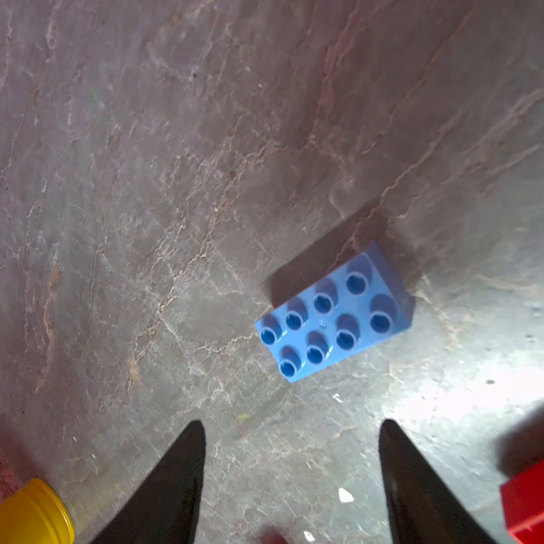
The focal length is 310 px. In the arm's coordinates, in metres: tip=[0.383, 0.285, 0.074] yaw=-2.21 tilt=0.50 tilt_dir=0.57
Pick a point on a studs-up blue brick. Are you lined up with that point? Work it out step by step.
Studs-up blue brick: pixel (344, 314)
Where the gripper would land: (338, 368)
Gap right in the picture ~ 0.001 m
Gap up in the picture ~ 0.023 m
Picture right, in the arm's axes = (cos(yaw), sin(yaw)) = (cos(-2.21), sin(-2.21)) = (-0.597, -0.803)
Picture up, in the arm's axes = (-sin(yaw), cos(yaw)) = (0.803, -0.597)
Move = gap right * picture right + gap up * picture up = 0.001 * (-0.597, -0.803) + 0.023 * (0.803, -0.597) = (0.018, -0.015) m
Target = tip + move = (0.383, 0.285) + (0.018, -0.015) = (0.401, 0.270) m
Distance to move = sqrt(0.018**2 + (-0.015)**2) = 0.023 m
Lined up (within 0.02 m)? 0.023 >= 0.02, so no
